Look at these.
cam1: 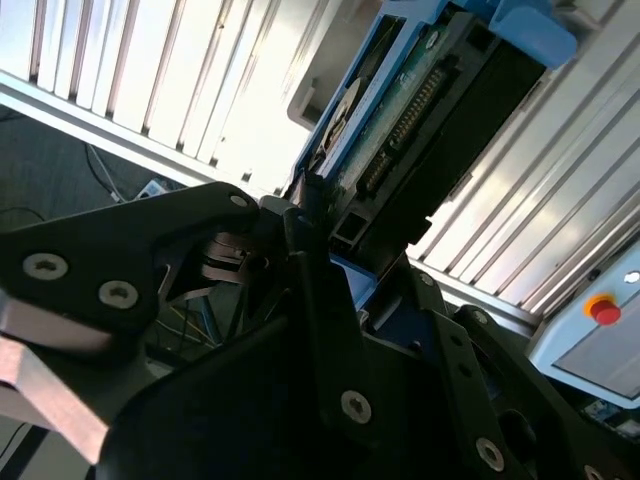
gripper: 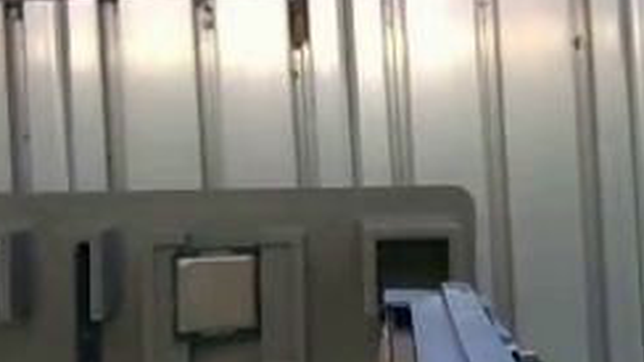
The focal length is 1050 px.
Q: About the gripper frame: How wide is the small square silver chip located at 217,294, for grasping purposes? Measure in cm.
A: 3.3 cm
